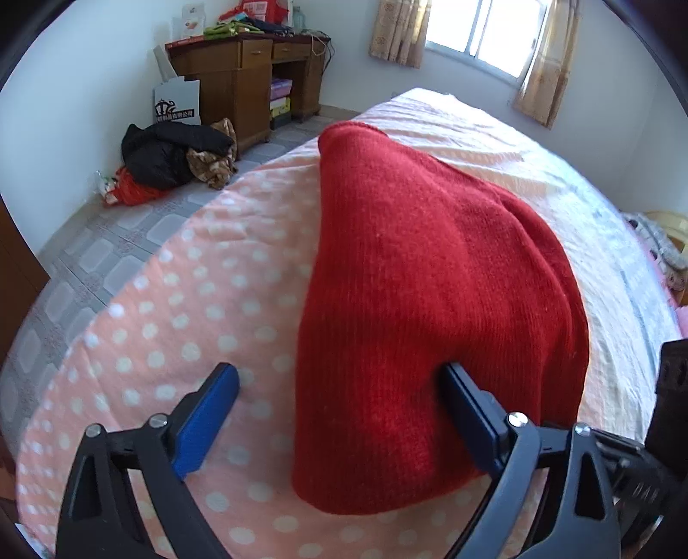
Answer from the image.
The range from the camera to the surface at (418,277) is 10cm.
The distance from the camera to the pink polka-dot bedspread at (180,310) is 12cm.
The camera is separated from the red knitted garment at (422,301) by 9cm.
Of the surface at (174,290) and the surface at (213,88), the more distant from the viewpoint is the surface at (213,88).
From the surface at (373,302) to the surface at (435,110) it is 71cm.
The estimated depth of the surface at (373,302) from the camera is 9cm.
